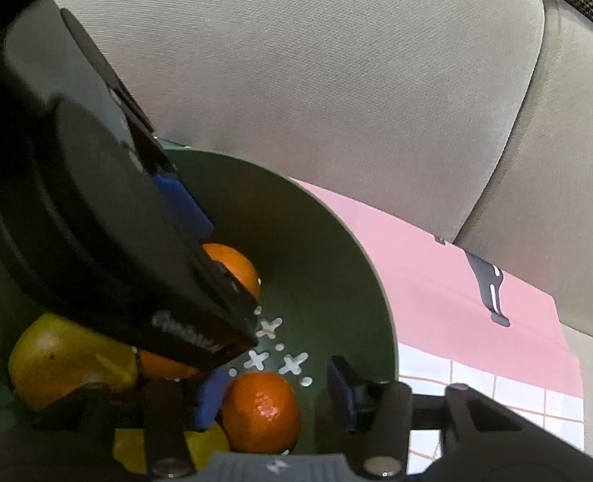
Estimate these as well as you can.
Checking the spot at (416, 6) against the spot at (95, 346), the farther from the camera turns out to be the spot at (416, 6).
The camera is separated from the spot at (102, 370) by 5 in.
Seen from the camera, of the spot at (393, 47) and the spot at (153, 177) the further one is the spot at (393, 47).
Relative to the camera, the spot at (163, 63) sits at a depth of 11 in.
The spot at (143, 88) lies at roughly 12 in from the camera.
